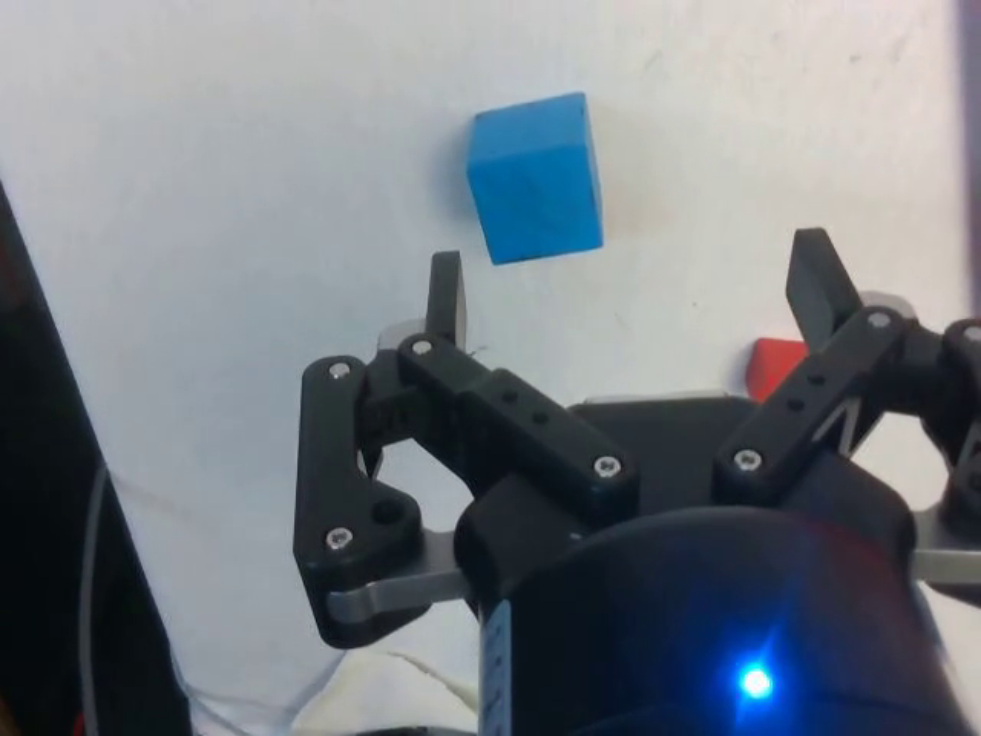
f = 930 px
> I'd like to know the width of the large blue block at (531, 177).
5.1 centimetres.
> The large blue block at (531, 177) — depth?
37.4 centimetres.
